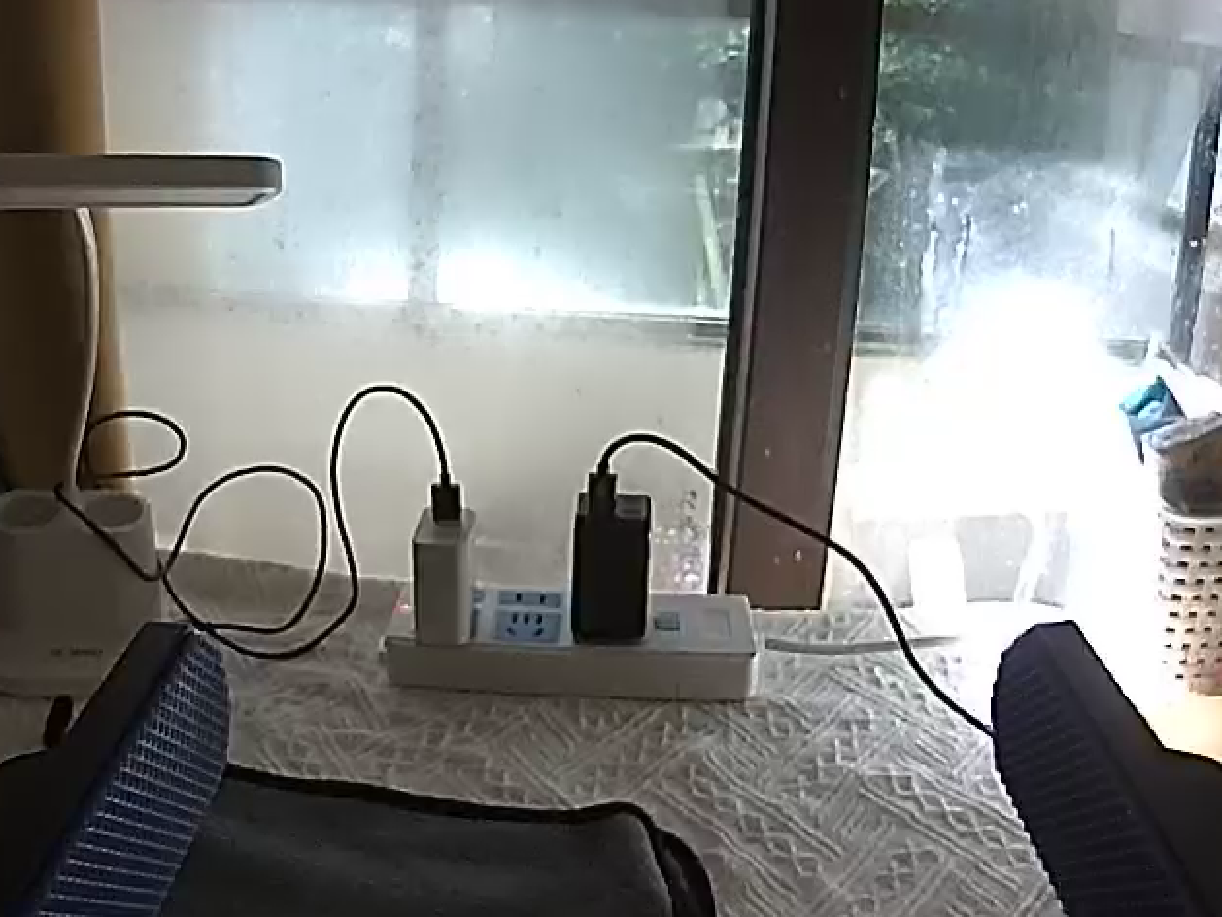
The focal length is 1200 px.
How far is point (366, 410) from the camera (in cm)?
79.8
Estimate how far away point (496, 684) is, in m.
0.578
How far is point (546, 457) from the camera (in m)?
0.808
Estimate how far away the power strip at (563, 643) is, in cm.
60.5
